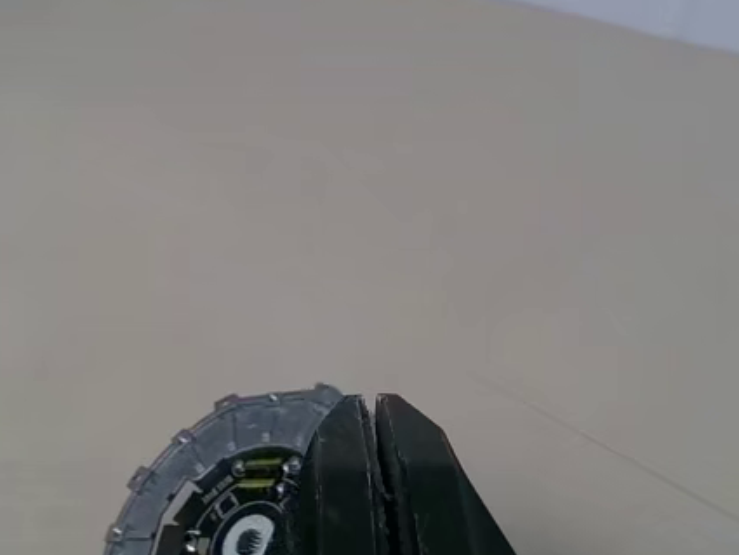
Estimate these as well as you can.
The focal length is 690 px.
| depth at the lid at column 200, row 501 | 131 millimetres. |
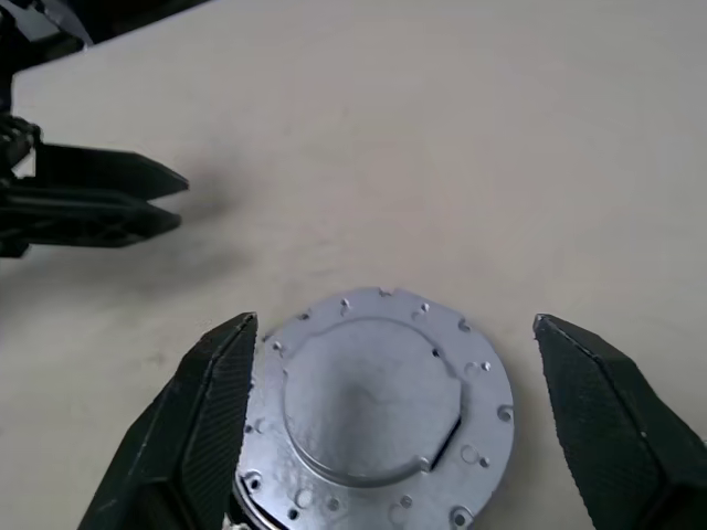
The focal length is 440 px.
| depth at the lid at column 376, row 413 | 123 millimetres. |
